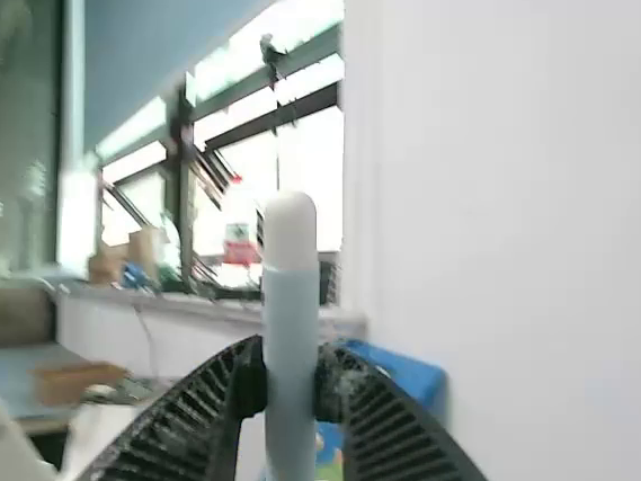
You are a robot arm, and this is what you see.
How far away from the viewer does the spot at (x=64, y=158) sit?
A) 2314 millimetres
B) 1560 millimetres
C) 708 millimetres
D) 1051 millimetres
A)
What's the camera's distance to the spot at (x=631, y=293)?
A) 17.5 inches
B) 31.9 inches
A)
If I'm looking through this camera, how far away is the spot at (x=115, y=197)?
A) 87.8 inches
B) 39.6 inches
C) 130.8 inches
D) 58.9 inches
A)
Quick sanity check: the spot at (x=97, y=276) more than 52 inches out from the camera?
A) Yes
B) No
A)
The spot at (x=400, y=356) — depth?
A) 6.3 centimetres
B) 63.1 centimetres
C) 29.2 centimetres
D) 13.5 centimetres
B)
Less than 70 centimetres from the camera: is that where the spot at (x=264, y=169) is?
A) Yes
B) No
B)
